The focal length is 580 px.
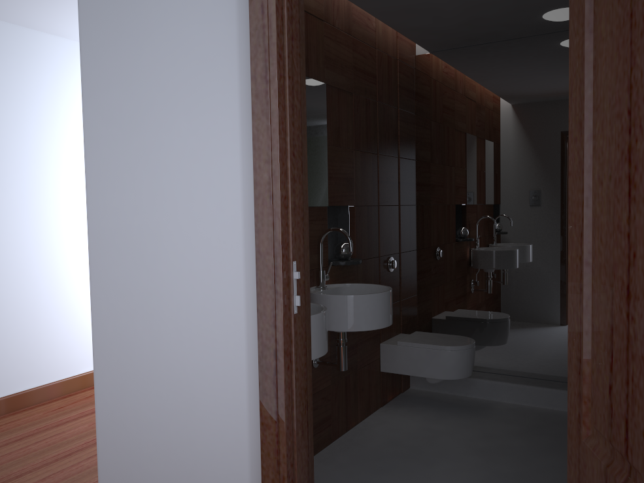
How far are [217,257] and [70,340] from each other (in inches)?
115

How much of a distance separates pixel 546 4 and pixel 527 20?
0.88ft

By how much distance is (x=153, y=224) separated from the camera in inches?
69.4

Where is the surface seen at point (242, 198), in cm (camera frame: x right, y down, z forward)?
(-22, -12, 158)

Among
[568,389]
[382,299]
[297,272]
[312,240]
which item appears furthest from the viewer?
[312,240]

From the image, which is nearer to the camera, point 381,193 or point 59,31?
point 381,193

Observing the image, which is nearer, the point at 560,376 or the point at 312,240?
the point at 312,240

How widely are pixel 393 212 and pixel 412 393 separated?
1233 mm

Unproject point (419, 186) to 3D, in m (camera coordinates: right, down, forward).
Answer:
(0.69, -0.39, 4.09)

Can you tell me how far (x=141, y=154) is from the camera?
177cm

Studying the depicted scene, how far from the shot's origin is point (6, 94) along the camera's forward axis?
12.0ft

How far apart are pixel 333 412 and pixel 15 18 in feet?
10.0

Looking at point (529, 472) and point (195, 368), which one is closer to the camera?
point (195, 368)

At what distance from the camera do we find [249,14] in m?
1.47

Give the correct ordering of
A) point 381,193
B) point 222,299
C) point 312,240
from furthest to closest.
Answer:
point 381,193, point 312,240, point 222,299

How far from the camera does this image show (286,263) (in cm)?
149

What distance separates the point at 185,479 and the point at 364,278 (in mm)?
1867

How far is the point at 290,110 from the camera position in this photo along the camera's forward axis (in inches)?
58.3

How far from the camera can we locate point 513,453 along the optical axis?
2937mm

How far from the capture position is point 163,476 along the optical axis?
5.93ft

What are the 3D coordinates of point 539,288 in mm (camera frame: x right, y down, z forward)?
(1396, 302, 3717)

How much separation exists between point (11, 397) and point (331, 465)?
219 centimetres

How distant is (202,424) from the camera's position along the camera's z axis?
171 cm
